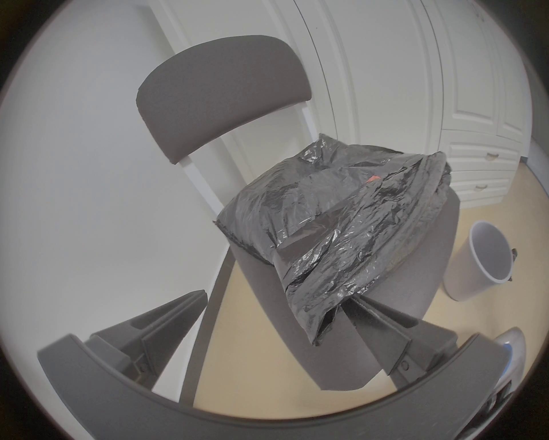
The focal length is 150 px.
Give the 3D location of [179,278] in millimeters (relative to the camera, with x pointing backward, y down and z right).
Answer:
(-501, 232, -373)

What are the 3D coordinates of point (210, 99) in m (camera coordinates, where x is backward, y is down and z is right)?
(-0.211, -0.221, -0.117)

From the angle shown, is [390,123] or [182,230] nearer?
[390,123]

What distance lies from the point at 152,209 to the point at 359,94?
77.0 cm

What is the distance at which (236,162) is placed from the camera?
568 mm

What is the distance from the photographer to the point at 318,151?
333mm

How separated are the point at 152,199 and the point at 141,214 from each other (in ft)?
0.229

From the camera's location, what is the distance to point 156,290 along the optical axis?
403mm

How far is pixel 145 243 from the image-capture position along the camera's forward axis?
400mm

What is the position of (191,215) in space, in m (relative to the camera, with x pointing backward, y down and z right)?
(-0.600, -0.018, -0.363)

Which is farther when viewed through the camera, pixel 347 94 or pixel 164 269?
pixel 164 269

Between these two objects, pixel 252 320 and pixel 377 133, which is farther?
pixel 252 320

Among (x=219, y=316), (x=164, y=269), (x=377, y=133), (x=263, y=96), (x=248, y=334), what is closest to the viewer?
(x=263, y=96)

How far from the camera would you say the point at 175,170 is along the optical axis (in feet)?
1.736

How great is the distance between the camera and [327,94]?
1.094 ft

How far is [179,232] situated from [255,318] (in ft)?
1.591

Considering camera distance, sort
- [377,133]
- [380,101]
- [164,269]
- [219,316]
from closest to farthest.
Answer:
[380,101] < [377,133] < [164,269] < [219,316]

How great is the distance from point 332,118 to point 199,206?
0.633 meters

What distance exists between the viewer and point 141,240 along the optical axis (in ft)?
1.273

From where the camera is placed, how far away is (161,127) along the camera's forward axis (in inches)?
7.57

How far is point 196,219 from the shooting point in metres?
0.625

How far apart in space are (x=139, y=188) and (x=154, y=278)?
1.035 feet

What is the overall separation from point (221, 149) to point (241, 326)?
31.21 inches
